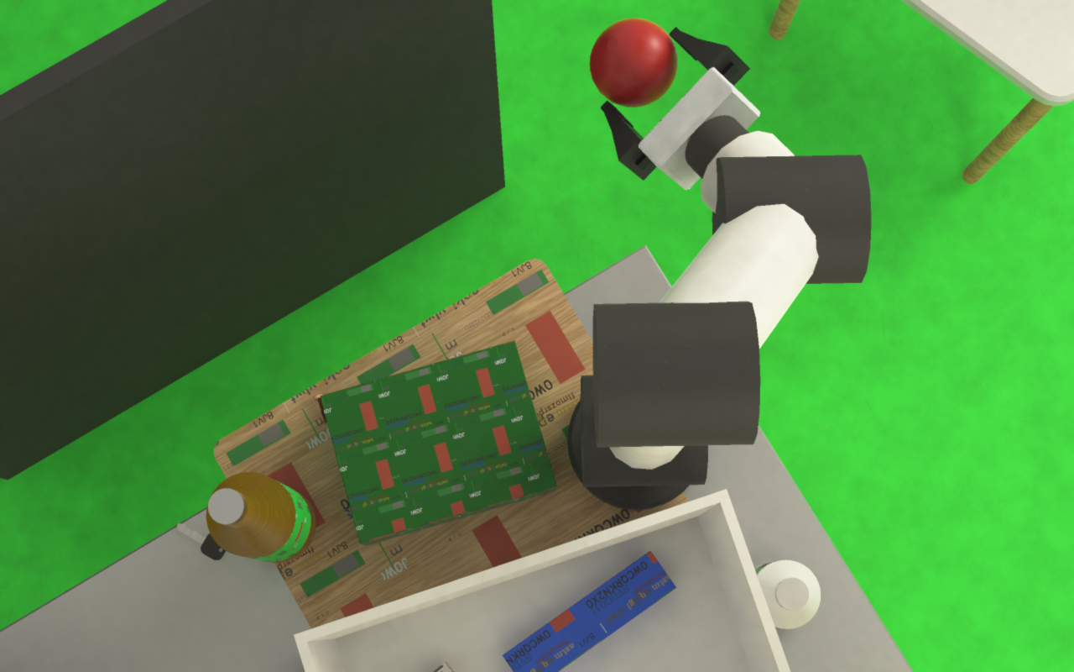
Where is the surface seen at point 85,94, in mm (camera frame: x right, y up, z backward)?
(-398, 212, -1541)

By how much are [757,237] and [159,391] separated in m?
1.55

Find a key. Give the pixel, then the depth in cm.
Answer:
[205, 543], 175.4 cm

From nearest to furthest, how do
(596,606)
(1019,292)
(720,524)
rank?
(720,524) → (596,606) → (1019,292)

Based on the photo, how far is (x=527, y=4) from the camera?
2.79 metres

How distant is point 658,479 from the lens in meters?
1.63

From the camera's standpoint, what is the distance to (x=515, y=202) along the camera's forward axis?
2.74 meters

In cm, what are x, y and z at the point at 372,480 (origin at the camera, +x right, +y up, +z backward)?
(-16.1, -14.1, -170.7)

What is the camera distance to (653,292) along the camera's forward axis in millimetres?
1798

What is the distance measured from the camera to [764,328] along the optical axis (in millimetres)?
1316

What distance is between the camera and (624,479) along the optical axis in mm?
1628

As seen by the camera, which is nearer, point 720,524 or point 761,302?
point 761,302

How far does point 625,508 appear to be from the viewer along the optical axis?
1.75 metres

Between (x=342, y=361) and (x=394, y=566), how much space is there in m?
0.98

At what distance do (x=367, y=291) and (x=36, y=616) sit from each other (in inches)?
41.72

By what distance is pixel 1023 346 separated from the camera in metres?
2.71

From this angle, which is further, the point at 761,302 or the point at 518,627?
the point at 518,627

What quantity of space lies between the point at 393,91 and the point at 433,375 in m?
0.43
